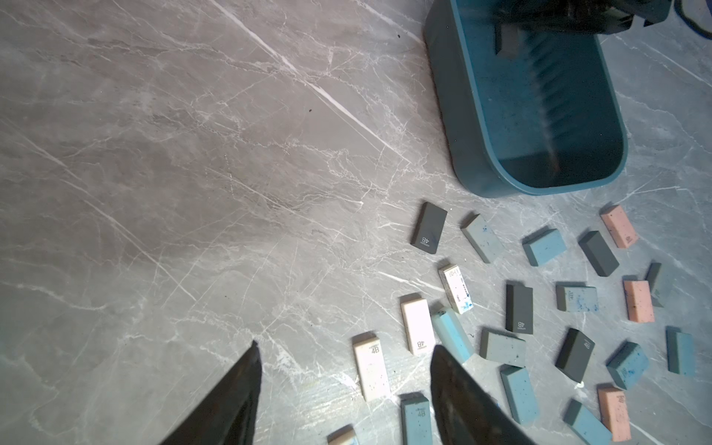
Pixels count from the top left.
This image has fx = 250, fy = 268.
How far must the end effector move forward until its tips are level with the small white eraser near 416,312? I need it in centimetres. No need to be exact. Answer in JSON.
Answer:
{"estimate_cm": 11}
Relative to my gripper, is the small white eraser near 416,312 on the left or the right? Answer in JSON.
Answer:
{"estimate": "right"}
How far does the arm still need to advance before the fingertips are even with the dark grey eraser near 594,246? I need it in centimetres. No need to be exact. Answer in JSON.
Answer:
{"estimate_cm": 18}
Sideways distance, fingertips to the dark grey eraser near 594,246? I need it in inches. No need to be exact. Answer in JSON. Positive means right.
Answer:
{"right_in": 11}
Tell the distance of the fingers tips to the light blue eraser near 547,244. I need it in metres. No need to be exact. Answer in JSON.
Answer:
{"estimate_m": 0.29}
